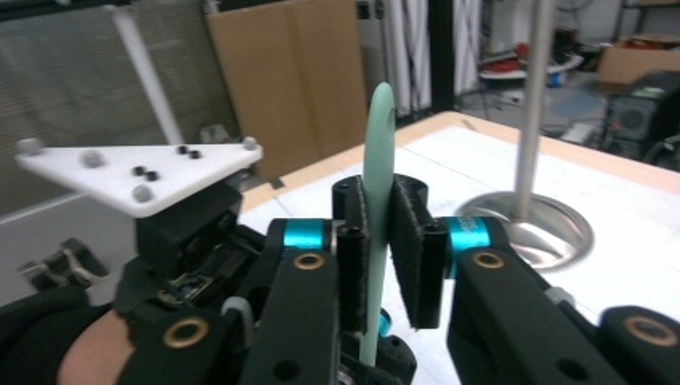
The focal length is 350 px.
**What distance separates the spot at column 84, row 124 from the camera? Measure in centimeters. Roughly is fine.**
~217 centimeters

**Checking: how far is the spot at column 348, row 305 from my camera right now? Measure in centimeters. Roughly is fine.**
~8 centimeters

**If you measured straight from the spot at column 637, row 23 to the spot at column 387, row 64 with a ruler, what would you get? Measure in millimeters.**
~2130 millimeters

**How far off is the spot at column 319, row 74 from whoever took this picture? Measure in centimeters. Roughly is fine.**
~189 centimeters

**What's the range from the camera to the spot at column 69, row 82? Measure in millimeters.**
~2057 millimeters

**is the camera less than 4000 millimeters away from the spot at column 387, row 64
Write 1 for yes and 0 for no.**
1

